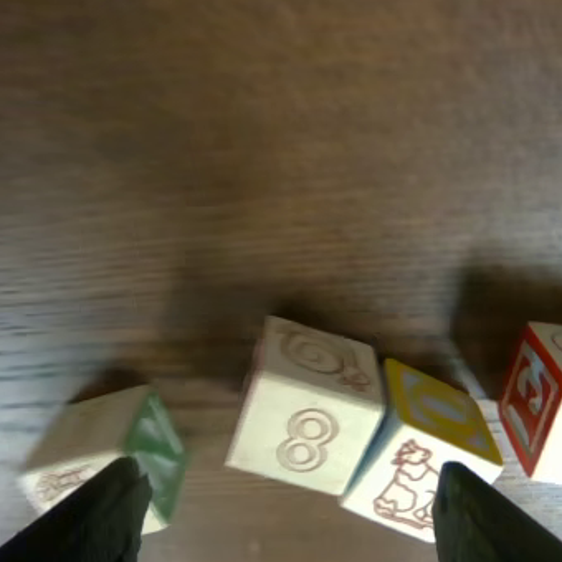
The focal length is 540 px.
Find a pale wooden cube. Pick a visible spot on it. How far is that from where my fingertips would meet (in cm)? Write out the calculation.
Where the fingertips would meet: pixel (285, 487), depth ≈ 9.5 cm
Pale wooden cube: pixel (311, 415), depth ≈ 12.4 cm
Forward = object depth - fingertip depth = 12.4 - 9.5 = 2.9 cm
Right of the fingertips ≈ 0.6 cm
Down from the fingertips ≈ -0.6 cm
Straight-line distance = sqrt(forward^2 + right^2 + down^2) = sqrt(2.9^2 + 0.6^2 + (-0.6)^2) = 3.0 cm
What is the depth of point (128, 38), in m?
0.122
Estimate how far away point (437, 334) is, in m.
0.148
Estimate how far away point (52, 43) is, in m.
0.123
